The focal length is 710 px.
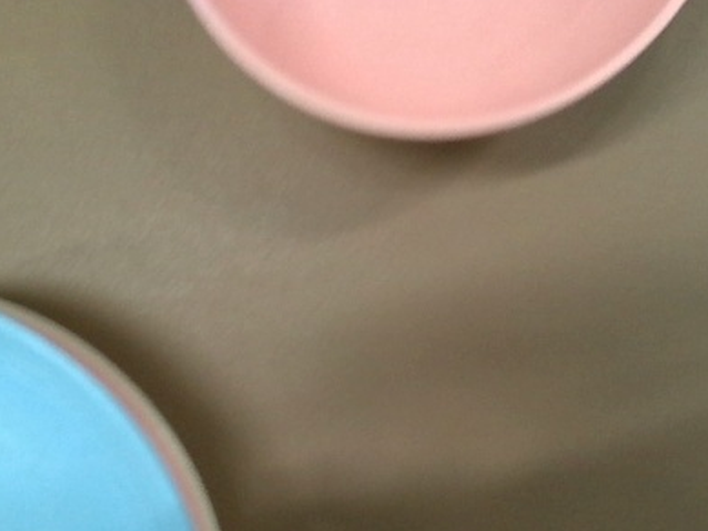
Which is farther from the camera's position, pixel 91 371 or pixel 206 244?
pixel 206 244

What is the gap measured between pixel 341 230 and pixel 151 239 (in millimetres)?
62

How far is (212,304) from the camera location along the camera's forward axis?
226mm

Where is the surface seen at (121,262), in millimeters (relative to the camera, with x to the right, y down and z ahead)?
(-76, -1, 228)

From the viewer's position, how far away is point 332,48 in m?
0.202

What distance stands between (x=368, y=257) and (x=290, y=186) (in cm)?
3.3

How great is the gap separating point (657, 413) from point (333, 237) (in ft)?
0.376

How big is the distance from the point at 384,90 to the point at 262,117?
45 millimetres

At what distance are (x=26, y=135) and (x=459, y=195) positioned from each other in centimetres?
14.2

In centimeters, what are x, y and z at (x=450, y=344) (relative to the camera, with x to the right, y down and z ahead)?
(3.0, 2.5, 22.2)

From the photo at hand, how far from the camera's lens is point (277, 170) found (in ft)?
0.739

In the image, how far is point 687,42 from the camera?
223 mm

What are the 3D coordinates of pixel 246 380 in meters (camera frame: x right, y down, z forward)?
(-0.035, 0.038, 0.225)

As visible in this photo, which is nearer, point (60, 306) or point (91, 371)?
point (91, 371)

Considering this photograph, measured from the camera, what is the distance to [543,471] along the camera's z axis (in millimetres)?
220

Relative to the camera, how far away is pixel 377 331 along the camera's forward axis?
0.223 metres

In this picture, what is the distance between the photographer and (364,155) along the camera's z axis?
0.225 m

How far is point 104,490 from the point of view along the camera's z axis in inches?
8.42

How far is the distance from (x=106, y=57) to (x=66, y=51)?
14 mm

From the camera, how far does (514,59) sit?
20.3cm

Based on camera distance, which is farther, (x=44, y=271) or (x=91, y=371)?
(x=44, y=271)
